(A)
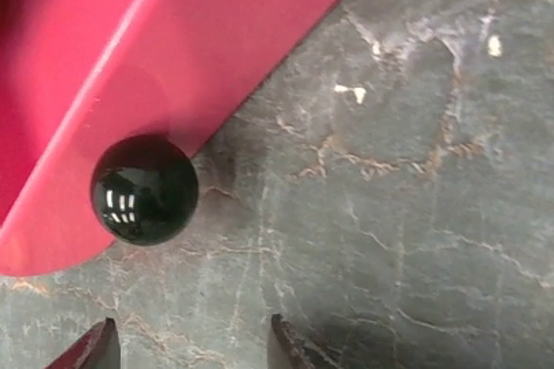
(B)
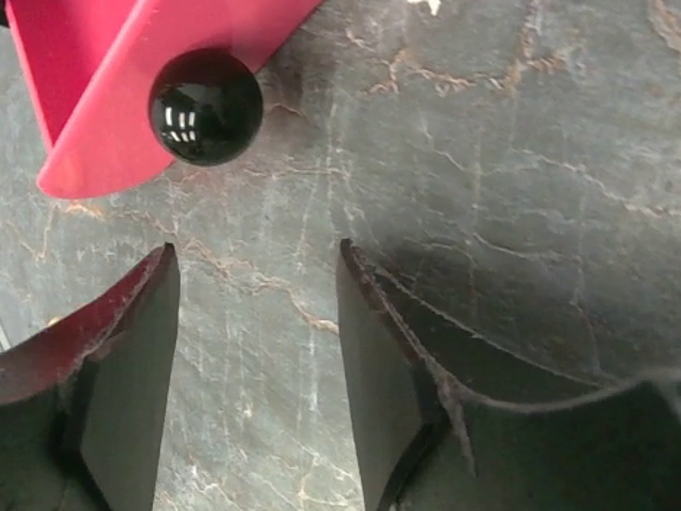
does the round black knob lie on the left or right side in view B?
left
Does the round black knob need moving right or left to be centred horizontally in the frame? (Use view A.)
right
